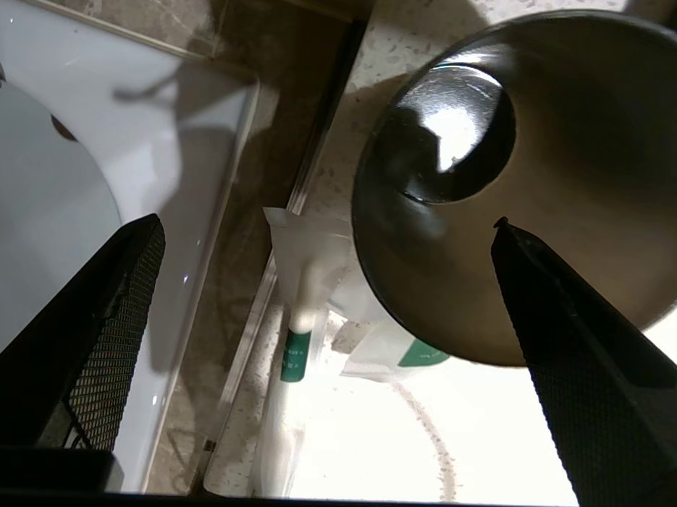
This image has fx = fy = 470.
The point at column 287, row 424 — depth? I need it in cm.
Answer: 24.1
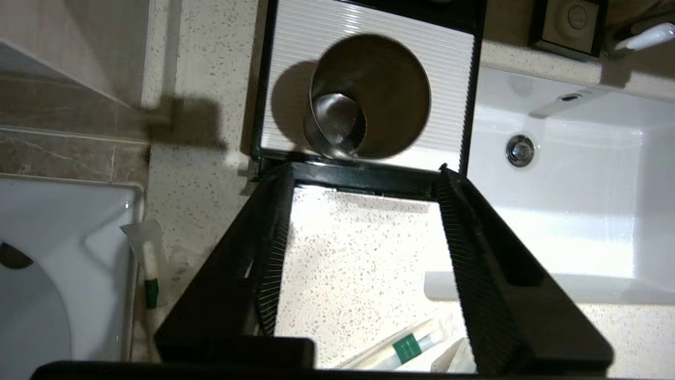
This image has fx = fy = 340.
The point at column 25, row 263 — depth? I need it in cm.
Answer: 52.2
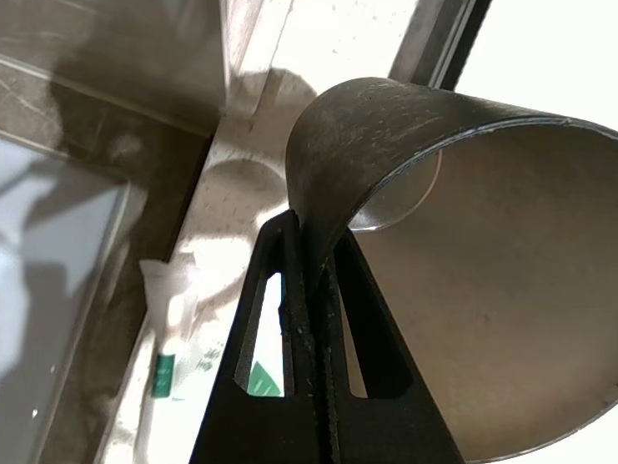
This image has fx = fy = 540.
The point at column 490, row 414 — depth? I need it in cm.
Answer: 15.3
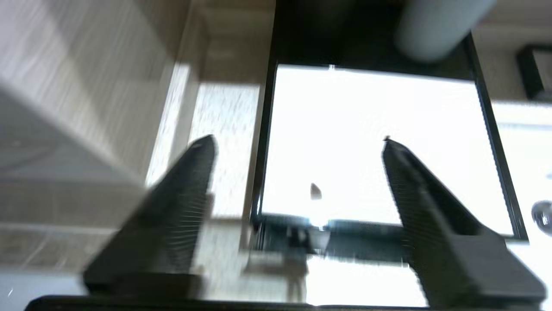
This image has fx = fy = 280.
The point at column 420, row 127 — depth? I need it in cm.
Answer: 25.5
